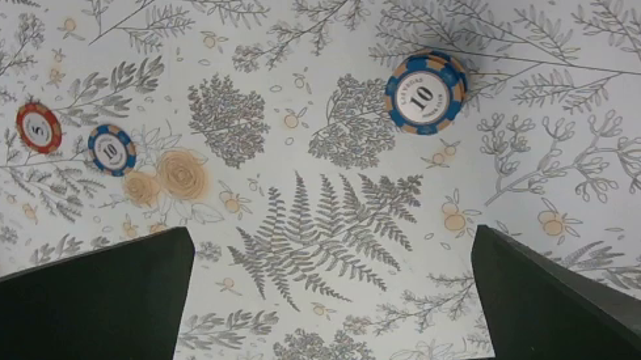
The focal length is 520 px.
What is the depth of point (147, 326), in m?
0.123
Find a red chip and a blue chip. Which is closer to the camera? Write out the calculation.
Red chip: pixel (38, 126), depth: about 38.8 cm
Blue chip: pixel (426, 92), depth: about 26.6 cm
Compare the depths: 26.6 < 38.8
Answer: blue chip
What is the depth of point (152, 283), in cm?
12.7
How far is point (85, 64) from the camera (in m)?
0.359
